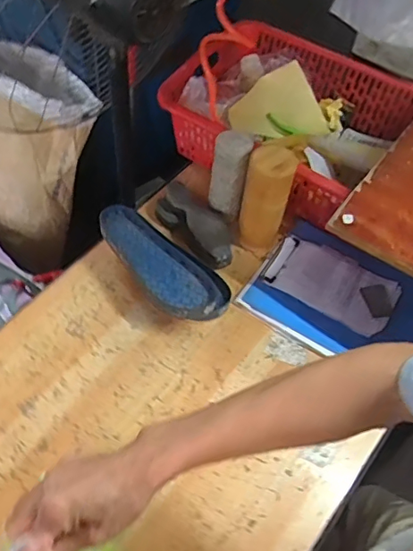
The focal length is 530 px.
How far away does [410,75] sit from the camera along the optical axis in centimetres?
109.6

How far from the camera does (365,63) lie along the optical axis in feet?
3.71

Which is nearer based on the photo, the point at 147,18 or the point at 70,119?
the point at 147,18

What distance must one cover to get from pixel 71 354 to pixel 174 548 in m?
0.35

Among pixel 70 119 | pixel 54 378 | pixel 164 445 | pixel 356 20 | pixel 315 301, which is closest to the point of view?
pixel 164 445

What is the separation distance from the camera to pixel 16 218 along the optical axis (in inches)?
62.63

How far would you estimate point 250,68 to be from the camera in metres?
1.21

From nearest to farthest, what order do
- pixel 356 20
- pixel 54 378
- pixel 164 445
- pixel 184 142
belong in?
pixel 164 445, pixel 356 20, pixel 54 378, pixel 184 142

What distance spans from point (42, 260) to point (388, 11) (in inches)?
51.23

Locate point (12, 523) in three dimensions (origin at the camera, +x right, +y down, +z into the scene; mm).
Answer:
(-170, 218, 448)

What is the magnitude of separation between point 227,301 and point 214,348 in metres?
0.08

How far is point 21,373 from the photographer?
0.86 meters

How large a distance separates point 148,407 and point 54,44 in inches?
42.86

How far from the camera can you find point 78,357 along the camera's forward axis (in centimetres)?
88.3

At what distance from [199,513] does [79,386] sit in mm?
276

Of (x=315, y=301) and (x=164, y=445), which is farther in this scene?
(x=315, y=301)

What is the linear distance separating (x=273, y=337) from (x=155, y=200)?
365mm

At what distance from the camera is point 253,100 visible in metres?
1.11

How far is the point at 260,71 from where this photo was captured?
3.953ft

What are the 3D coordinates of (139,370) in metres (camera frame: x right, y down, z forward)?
(-0.113, 0.161, 0.880)

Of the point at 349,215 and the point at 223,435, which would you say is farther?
the point at 349,215

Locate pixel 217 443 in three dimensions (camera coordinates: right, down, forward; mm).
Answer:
(9, 148, 463)

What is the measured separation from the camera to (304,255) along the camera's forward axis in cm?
99.5
